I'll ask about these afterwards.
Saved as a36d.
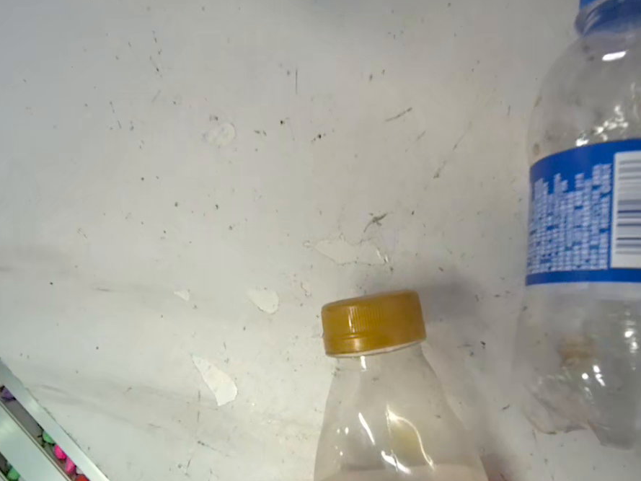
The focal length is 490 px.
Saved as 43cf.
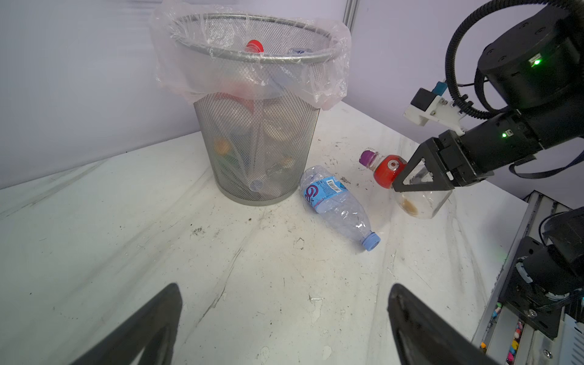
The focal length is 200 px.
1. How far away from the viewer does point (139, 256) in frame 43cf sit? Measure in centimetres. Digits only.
34.9
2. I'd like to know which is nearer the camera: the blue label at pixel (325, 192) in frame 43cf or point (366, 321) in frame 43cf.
point (366, 321) in frame 43cf
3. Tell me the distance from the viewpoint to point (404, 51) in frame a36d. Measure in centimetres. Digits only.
23.7
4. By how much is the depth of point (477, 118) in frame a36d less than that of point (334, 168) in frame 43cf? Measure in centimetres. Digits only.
32.9
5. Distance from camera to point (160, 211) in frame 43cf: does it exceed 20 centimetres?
yes
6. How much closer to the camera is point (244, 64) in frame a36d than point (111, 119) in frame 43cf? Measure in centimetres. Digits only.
23.5
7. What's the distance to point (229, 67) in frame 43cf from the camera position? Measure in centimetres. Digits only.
24.1
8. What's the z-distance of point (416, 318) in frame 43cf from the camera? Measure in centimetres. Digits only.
7.6
